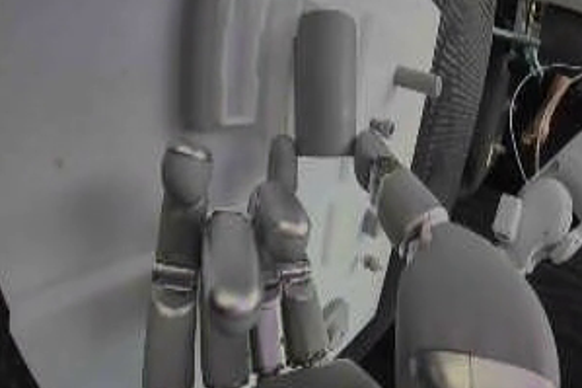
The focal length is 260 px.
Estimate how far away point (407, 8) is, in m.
0.216
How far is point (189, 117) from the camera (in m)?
0.108
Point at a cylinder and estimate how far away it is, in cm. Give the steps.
Location: (324, 82)
Opposite edges: (294, 82), (357, 82)
Span in the image = 357 - 294 = 63 px
Physical span ≈ 3.2 cm
Depth = focal length * physical span / span in the image = 260 * 3.2 / 63 = 13.2 cm
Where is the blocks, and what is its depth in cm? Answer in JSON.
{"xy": [228, 55], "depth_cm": 10.5}
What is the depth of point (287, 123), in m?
0.155
